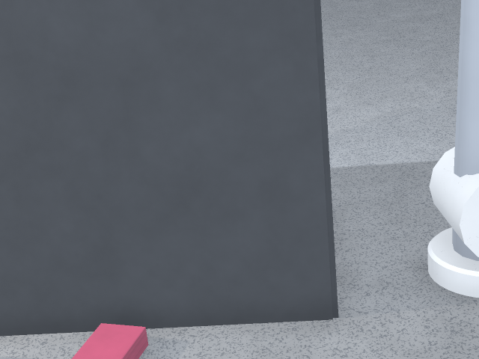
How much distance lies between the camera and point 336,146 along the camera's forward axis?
1447 millimetres

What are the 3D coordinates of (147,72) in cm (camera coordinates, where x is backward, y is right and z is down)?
(-82.5, -9.3, -10.7)

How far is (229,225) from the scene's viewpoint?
88.2 cm

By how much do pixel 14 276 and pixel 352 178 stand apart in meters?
0.586

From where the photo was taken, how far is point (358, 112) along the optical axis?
162.3 cm

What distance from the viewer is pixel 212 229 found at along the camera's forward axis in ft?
2.904

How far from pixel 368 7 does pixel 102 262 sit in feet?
6.404

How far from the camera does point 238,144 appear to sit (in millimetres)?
848

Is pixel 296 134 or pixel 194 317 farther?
pixel 194 317

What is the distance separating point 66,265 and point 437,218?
518mm

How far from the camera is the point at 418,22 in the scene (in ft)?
7.805

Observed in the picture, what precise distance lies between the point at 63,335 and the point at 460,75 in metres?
0.529

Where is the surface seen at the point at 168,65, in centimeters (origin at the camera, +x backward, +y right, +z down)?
(-82.1, -7.0, -11.4)

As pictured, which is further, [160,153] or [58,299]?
[58,299]

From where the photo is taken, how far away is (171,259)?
901 mm

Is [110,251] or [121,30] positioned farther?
[110,251]

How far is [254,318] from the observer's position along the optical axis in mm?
922

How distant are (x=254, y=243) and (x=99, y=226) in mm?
168

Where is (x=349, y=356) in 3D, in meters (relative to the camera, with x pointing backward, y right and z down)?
(-0.848, 0.114, 0.182)

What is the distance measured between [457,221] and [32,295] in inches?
18.89

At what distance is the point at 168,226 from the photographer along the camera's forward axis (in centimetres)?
88.7
